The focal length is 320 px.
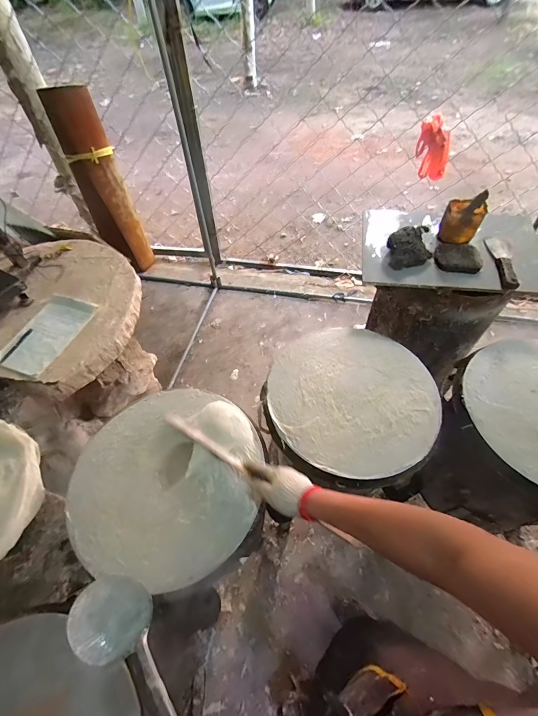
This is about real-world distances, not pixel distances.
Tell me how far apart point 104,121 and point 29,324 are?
174.3 cm

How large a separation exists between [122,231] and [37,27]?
41.73 inches

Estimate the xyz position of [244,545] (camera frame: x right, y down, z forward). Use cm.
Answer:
(-4.6, 35.3, 60.4)

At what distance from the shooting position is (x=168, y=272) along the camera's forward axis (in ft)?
7.784

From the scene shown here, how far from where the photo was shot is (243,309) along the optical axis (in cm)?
206.5

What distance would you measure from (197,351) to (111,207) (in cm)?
109.7

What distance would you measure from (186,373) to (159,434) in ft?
3.600

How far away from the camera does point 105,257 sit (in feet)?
4.064

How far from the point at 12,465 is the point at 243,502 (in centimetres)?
50.7

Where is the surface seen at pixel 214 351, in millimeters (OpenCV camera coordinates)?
(-327, -41, 1906)

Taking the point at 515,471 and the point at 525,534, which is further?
the point at 525,534

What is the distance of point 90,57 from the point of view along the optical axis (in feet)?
5.870

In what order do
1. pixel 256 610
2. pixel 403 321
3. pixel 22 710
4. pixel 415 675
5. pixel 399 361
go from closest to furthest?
pixel 415 675
pixel 22 710
pixel 399 361
pixel 403 321
pixel 256 610

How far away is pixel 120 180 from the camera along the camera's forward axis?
202.9 centimetres

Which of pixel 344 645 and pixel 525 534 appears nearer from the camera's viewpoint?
pixel 344 645

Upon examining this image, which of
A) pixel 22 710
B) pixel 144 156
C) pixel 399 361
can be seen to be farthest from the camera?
pixel 144 156

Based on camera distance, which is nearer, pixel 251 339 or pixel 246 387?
pixel 246 387

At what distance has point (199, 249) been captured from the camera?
2598mm

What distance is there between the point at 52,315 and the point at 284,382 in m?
0.829

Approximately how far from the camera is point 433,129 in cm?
155.6

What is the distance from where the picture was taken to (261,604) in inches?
47.18

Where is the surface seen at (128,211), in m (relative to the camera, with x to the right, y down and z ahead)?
(-0.928, -0.969, 2.112)

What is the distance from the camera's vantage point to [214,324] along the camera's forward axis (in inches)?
79.66
